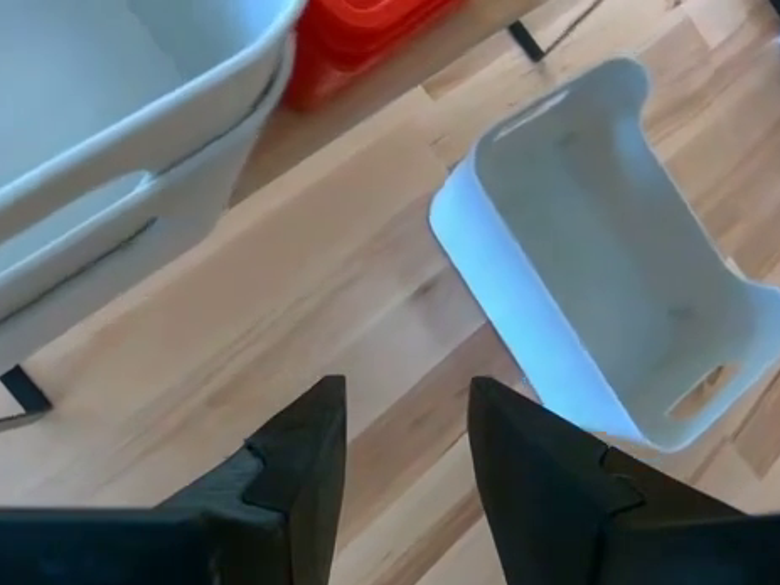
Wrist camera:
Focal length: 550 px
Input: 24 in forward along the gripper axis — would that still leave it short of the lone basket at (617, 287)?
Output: no
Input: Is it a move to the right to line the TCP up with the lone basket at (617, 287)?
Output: yes
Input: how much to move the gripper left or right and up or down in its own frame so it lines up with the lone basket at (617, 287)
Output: 6.4 in right, 2.4 in down
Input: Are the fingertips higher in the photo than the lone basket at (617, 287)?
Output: no
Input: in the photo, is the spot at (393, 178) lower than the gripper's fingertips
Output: no
